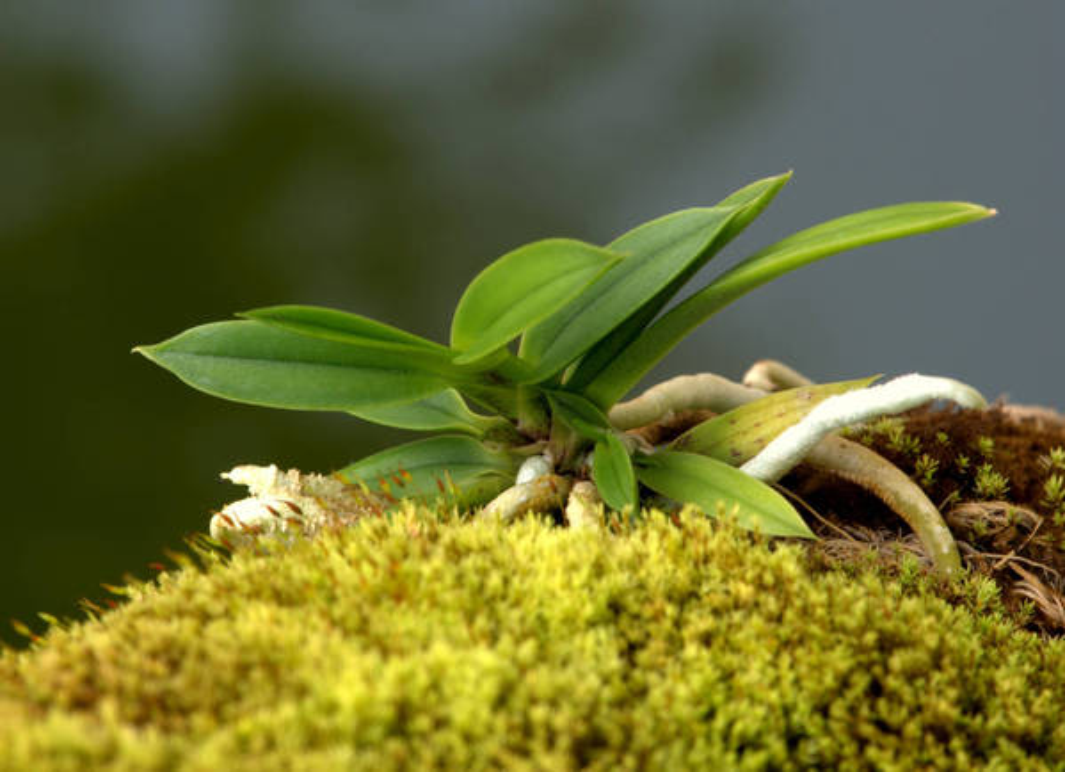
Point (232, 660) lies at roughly 136 mm from the camera.
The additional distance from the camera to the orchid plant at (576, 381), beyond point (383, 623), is 55 mm.
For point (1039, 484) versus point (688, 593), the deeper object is point (1039, 484).
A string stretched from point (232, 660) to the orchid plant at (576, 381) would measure 74 mm.
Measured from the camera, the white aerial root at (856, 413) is 177 mm away.
